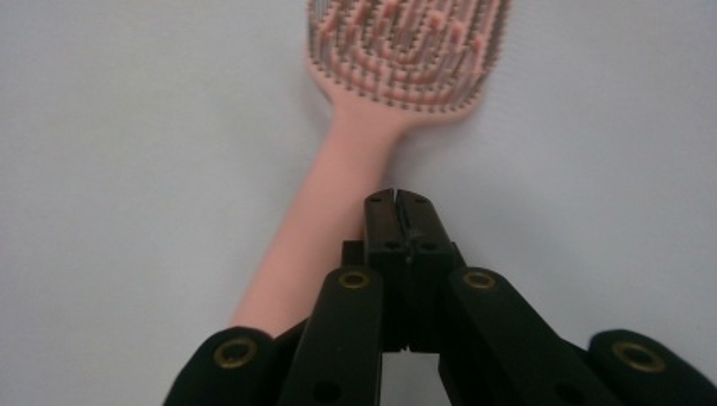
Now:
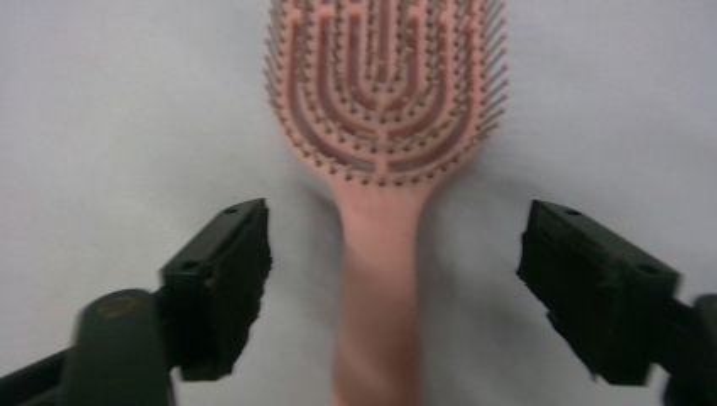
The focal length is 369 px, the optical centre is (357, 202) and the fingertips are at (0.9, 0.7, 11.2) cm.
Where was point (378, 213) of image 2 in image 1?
[364, 117]
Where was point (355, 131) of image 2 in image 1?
[366, 65]
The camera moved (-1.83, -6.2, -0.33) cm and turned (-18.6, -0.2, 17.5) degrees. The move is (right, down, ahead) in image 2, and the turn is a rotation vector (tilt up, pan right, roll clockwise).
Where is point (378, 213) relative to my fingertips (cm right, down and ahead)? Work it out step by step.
Same point in image 1: (364, 117)
Lens distortion: small
Corrected for the turn = (364, 117) rotated by (18.6, 0.2, -17.5) degrees = (317, -21)
Disparity in y = -21 - 213 = -234 px
Pixels from centre = -21 - 202 = -223 px
Depth = (focal length · move down - pixels from centre · move ahead) / disparity = (369 · (-6.2) - (-223) · (-0.33)) / (-234) = (-2287.8 - 73.59) / (-234) = -2361.39 / (-234) = 10.1 cm
Right of the camera = (x - centre x) · depth / focal length = (378 - 357) · 10.1 / 369 = 0.6 cm
Down from the camera = (y - centre y) · depth / focal length = (213 - 202) · 10.1 / 369 = 0.3 cm
From the fingertips = (right, down, depth) - fingertips = (0.6, 0.3, 10.1) - (0.9, 0.7, 11.2) = (-0.3, -0.4, -1.1) cm
Between the fingers? yes
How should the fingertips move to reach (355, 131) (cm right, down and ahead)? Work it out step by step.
Same point in image 1: (366, 65)
Lens distortion: small
Corrected for the turn = (366, 65) rotated by (18.6, 0.2, -17.5) degrees = (298, -90)
Disparity in y = -90 - 131 = -221 px
Pixels from centre = -90 - 202 = -292 px
Depth = (focal length · move down - pixels from centre · move ahead) / disparity = (369 · (-6.2) - (-292) · (-0.33)) / (-221) = (-2287.8 - 96.36) / (-221) = -2384.16 / (-221) = 10.8 cm
Right of the camera = (x - centre x) · depth / focal length = (355 - 357) · 10.8 / 369 = -0.1 cm
Down from the camera = (y - centre y) · depth / focal length = (131 - 202) · 10.8 / 369 = -2.1 cm
From the fingertips = (right, down, depth) - fingertips = (-0.1, -2.1, 10.8) - (0.9, 0.7, 11.2) = (-1.0, -2.8, -0.4) cm
Between the fingers? no
